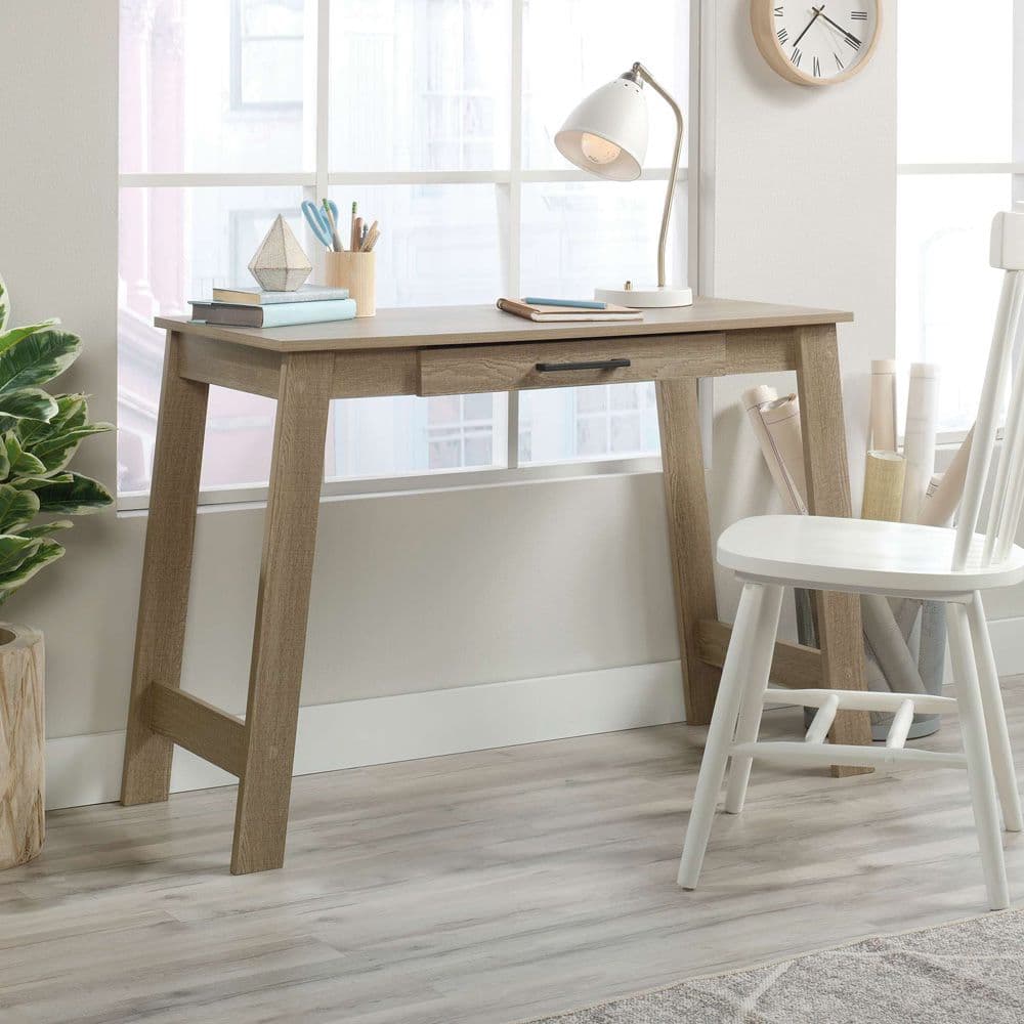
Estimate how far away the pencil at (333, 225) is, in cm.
486.5
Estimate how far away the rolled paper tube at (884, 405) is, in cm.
596.4
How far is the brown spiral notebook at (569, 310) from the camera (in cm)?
481.8
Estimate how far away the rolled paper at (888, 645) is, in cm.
561.7
